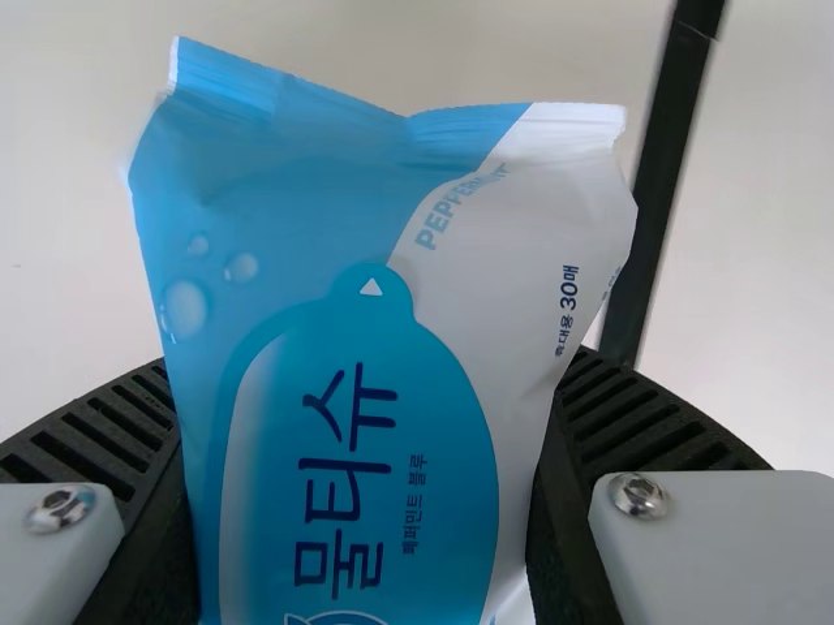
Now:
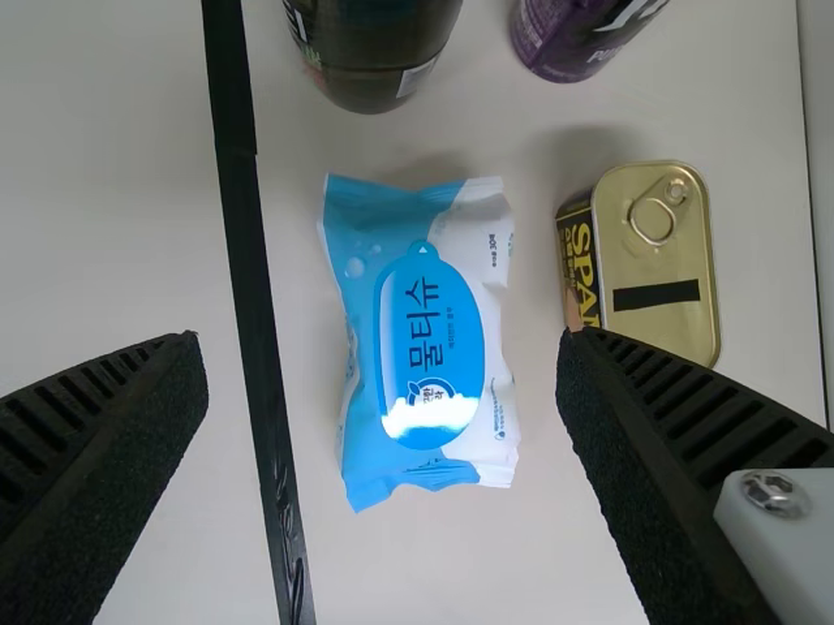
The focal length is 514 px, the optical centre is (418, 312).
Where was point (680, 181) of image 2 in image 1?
out of view
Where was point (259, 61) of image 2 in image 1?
out of view
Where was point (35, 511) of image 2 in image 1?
on the gripper
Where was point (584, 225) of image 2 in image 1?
out of view
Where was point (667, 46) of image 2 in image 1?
out of view
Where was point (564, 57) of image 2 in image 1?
out of view
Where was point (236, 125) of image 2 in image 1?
out of view
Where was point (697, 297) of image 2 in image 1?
out of view
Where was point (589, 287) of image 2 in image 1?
out of view
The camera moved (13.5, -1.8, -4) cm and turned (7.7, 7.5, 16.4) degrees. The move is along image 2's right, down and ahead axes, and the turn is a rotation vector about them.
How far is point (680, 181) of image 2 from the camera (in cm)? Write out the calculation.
In image 1: out of view, so can't triangulate
Estimated depth ≈ 23.3 cm
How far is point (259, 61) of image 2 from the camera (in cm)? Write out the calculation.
In image 1: out of view, so can't triangulate
Estimated depth ≈ 25.6 cm
